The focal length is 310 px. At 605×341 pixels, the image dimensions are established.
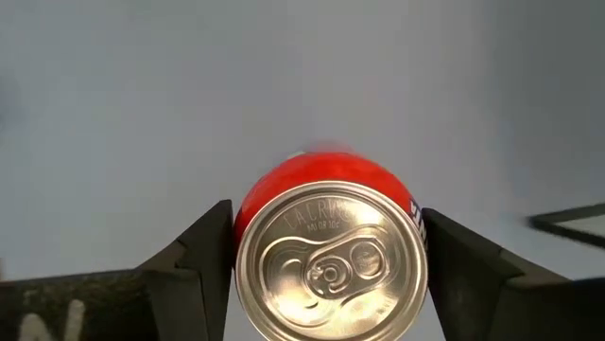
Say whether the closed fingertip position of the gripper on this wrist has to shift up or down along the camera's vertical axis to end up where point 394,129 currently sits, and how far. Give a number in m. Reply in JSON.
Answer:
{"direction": "up", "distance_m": 0.058}

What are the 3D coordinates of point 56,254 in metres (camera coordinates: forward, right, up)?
(0.282, -0.231, -0.076)

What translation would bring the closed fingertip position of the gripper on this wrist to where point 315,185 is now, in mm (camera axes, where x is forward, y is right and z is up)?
(-22, -8, 15)

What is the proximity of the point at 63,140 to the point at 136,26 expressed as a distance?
4.91 inches

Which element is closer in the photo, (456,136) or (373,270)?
(373,270)

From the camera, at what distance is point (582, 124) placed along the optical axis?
28.1 centimetres

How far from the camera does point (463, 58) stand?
11.07 inches

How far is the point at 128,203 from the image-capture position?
0.282 meters

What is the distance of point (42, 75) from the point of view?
27.8cm

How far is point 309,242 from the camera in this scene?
87mm

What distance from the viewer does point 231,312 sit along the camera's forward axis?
11.23 inches

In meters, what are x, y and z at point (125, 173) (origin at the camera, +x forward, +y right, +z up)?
(0.282, -0.166, -0.002)

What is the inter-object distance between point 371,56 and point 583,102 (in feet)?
0.661

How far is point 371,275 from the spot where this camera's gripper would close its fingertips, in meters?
0.026

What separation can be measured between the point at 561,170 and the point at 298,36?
0.272 meters

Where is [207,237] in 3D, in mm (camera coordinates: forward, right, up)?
(79, -25, -17)

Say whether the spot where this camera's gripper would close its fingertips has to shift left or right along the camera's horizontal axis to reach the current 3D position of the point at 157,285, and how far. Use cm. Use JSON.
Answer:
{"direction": "left", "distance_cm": 3.4}

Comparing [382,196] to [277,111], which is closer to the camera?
[382,196]

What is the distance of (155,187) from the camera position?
0.283m

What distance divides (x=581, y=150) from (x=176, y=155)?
0.374 metres

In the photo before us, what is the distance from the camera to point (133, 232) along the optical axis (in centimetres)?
28.3

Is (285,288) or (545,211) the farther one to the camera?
(545,211)

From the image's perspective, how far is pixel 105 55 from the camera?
279mm

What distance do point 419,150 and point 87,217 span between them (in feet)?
1.026

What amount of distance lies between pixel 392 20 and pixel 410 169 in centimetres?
13.7
